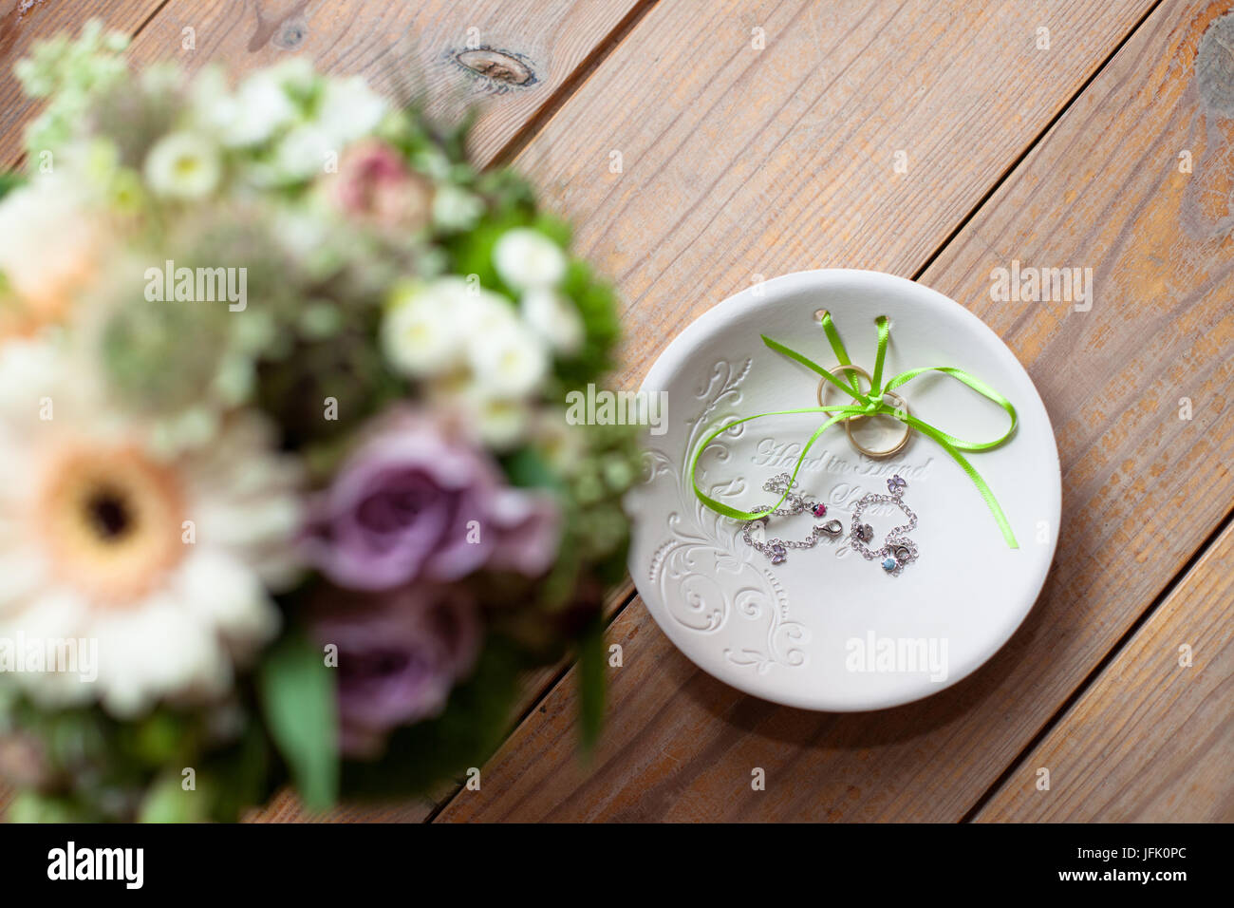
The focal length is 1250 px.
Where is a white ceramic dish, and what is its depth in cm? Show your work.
Position in the image: (831, 584)
Edge pixels: (805, 274), (871, 707)
Apparent span = sqrt((871 - 805)^2 + (707 - 274)^2) = 438 px
Actual span: about 13.2 cm
Depth = focal length * actual span / apparent span = 1250 * 13.2 / 438 = 37.7 cm
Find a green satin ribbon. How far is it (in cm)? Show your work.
Position in the image: (870, 409)
Edge pixels: (712, 431), (1013, 422)
Apparent span = sqrt((1013 - 712)^2 + (431 - 422)^2) = 301 px
Actual span: about 9.2 cm
Depth = focal length * actual span / apparent span = 1250 * 9.2 / 301 = 38.2 cm
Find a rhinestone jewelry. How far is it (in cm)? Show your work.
Position in the image: (789, 512)
Edge pixels: (741, 530), (838, 520)
Apparent span = sqrt((838 - 741)^2 + (530 - 520)^2) = 98 px
Actual span: about 3.0 cm
Depth = focal length * actual span / apparent span = 1250 * 3.0 / 98 = 38.3 cm
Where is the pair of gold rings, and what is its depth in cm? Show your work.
Position in the image: (859, 418)
Edge pixels: (830, 369), (900, 451)
Apparent span = sqrt((900 - 830)^2 + (451 - 369)^2) = 108 px
Actual span: about 3.3 cm
Depth = focal length * actual span / apparent span = 1250 * 3.3 / 108 = 38.2 cm
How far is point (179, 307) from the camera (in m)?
0.225
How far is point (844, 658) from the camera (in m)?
0.375
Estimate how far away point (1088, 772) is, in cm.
40.0
